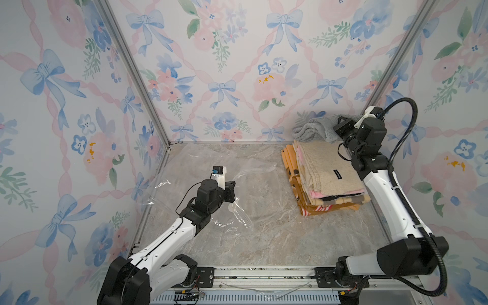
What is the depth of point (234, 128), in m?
1.20
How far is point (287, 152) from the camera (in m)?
1.13
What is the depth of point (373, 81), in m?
0.96
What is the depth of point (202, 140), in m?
1.27
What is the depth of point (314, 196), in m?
0.86
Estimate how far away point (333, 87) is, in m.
0.98
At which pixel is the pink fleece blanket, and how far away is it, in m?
(306, 181), 0.876 m
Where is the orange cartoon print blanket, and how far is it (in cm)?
(295, 183), 100.4 cm
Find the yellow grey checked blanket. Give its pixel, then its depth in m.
(351, 200), 0.875 m
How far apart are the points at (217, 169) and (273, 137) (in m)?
0.65
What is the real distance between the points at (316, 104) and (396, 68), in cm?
37.2
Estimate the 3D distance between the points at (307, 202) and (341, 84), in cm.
62.8
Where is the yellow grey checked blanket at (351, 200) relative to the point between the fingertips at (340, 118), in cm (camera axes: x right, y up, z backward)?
11.6, -35.0, -13.6
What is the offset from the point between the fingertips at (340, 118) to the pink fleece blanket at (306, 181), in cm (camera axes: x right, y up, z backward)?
-9.1, -25.8, -13.6
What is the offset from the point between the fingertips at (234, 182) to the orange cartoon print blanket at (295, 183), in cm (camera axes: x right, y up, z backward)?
31.2, -2.4, -18.3
